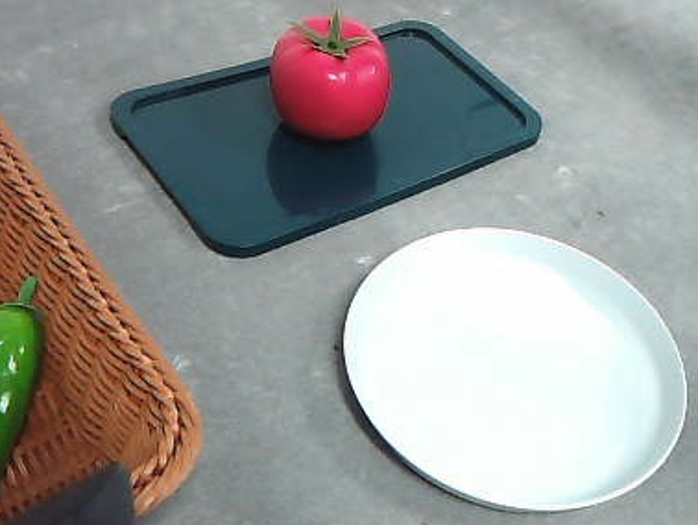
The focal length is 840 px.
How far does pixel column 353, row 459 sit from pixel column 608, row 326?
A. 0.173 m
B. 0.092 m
A.
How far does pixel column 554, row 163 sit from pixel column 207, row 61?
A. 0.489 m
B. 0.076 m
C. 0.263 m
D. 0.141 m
C.
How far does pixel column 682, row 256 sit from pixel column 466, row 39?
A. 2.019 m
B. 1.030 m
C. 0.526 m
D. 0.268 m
D.
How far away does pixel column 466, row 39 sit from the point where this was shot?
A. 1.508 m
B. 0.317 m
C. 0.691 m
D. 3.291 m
C.
